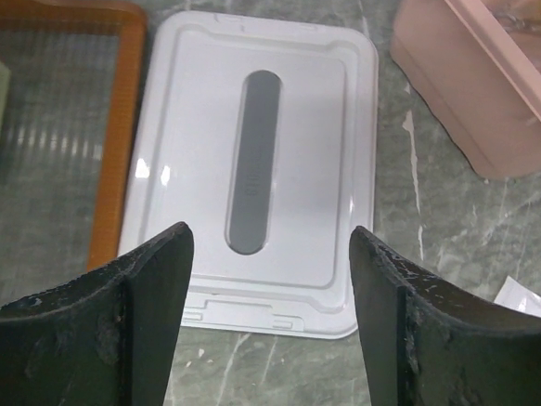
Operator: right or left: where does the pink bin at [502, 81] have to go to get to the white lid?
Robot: left
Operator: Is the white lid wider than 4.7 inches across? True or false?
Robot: true
